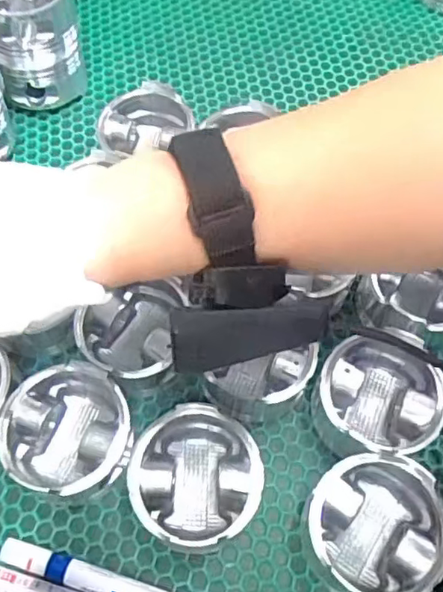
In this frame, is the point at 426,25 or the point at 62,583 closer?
the point at 62,583

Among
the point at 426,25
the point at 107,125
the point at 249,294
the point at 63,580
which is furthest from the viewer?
the point at 426,25

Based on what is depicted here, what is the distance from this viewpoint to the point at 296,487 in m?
0.392

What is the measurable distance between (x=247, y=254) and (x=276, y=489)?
199mm

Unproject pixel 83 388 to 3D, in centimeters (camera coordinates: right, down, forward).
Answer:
(-9.3, 6.2, 39.9)

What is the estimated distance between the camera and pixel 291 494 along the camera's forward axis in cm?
38.9

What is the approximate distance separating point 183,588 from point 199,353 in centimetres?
18.3

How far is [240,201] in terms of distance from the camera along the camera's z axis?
0.245m

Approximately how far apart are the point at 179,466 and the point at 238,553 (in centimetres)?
6.4

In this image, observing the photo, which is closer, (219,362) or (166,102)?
(219,362)

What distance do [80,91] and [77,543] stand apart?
15.38 inches

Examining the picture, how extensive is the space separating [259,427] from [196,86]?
0.335 m

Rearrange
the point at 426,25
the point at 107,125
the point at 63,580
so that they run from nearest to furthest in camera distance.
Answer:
the point at 63,580 → the point at 107,125 → the point at 426,25

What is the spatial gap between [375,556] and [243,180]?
9.89 inches

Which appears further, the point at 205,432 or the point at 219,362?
the point at 205,432

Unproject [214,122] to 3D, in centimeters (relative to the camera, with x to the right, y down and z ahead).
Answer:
(-0.6, -14.0, 47.8)

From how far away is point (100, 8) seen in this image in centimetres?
61.7

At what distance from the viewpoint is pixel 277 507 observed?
15.17 inches

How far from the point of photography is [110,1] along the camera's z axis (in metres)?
0.624

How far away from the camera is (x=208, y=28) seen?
605 mm

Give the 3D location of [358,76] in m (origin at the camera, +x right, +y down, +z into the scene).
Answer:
(0.134, -0.215, 0.581)

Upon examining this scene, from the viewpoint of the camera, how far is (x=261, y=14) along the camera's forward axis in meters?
0.618

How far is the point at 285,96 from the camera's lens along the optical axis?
0.561 m
